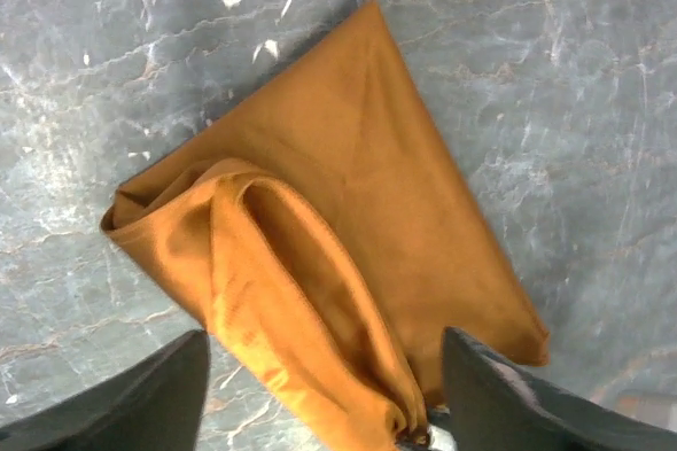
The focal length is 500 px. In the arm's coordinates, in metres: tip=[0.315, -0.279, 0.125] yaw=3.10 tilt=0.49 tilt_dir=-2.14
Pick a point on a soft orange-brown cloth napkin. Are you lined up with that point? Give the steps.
Soft orange-brown cloth napkin: at (302, 224)
Going straight down, the gripper lands at: (268, 223)
Offset right in the picture ≈ 0.016 m
Offset up in the picture ≈ -0.001 m
Picture right, in the arm's axes = (cos(yaw), sin(yaw)) = (cos(3.10), sin(3.10)) = (-0.999, 0.042)
Picture up, in the arm's axes = (-sin(yaw), cos(yaw)) = (-0.042, -0.999)
Move = offset right × picture right + offset up × picture up = 0.016 × (-0.999, 0.042) + (-0.001) × (-0.042, -0.999) = (-0.016, 0.002) m
Goal = tip + move = (0.315, -0.279) + (-0.016, 0.002) = (0.299, -0.277) m
Length of the move = √((-0.016)² + 0.002²) = 0.016 m
Lined up (within 0.02 m)? 0.016 < 0.02, so yes
